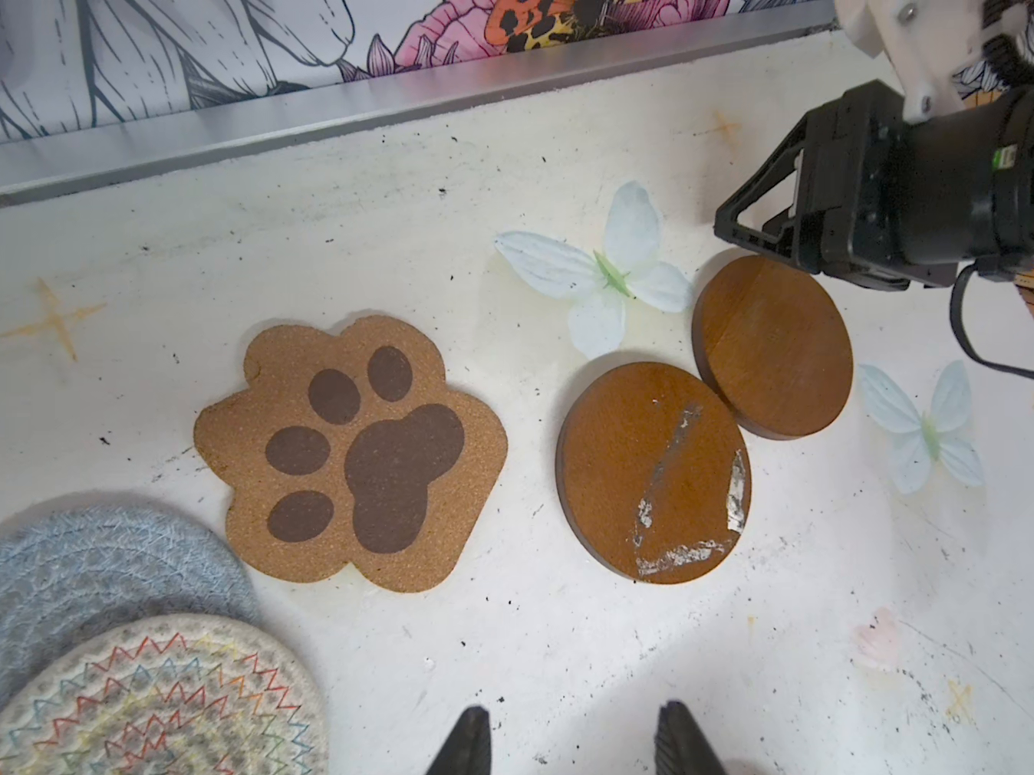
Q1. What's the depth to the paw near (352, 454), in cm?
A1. Approximately 22.9 cm

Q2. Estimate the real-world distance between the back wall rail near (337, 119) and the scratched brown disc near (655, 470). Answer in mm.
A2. Approximately 248 mm

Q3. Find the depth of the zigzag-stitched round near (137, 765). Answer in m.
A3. Approximately 0.180 m

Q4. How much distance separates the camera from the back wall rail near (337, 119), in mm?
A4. Approximately 283 mm

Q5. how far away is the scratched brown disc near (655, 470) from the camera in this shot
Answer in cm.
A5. Approximately 26.7 cm

